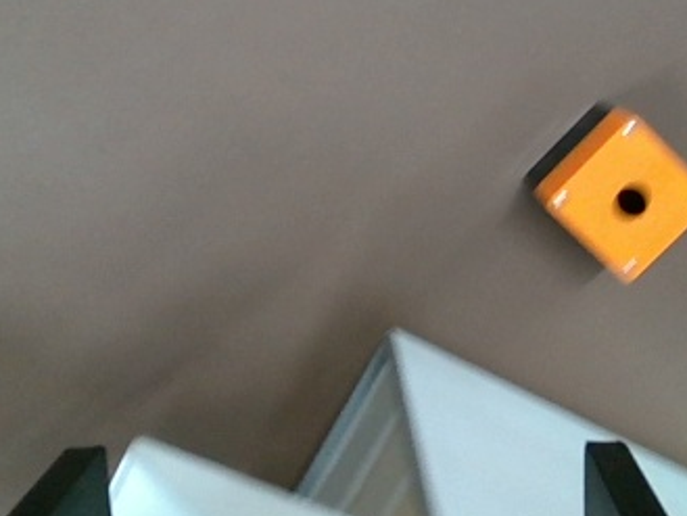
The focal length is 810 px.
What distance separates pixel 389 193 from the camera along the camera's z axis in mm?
539

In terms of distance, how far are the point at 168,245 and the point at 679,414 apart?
392 millimetres

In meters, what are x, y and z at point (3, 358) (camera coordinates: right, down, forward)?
(-0.231, 0.067, 0.577)

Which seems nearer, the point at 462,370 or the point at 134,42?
the point at 134,42

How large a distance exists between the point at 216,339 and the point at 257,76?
0.185 meters

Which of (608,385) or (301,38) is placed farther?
(608,385)

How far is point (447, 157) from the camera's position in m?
0.531

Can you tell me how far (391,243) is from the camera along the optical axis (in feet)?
1.809

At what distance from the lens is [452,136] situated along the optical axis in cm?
52.5

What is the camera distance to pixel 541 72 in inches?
20.11

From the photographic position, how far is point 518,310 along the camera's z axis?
570mm

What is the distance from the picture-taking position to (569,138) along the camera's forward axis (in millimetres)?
526

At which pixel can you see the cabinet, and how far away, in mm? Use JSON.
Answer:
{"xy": [564, 514], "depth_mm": 432}

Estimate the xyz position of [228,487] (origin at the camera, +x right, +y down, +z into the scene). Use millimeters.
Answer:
(-46, 92, 343)

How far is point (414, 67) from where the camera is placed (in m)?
0.510

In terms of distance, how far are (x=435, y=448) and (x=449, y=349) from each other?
0.163 m

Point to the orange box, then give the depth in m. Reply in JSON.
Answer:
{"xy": [625, 197], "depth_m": 0.485}

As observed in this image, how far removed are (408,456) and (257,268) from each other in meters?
0.183
